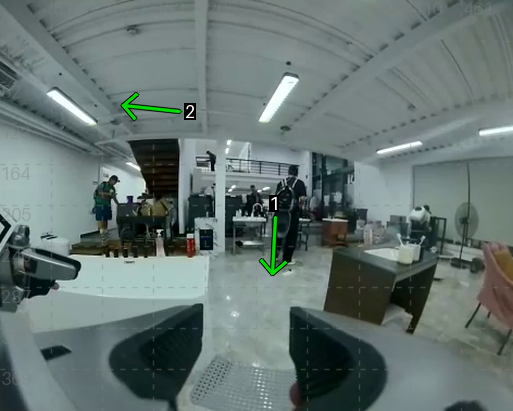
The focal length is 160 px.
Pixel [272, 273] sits 2.45 m from the camera.
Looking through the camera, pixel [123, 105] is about 2.34 m away.
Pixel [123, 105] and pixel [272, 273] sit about 4.05 m from each other.
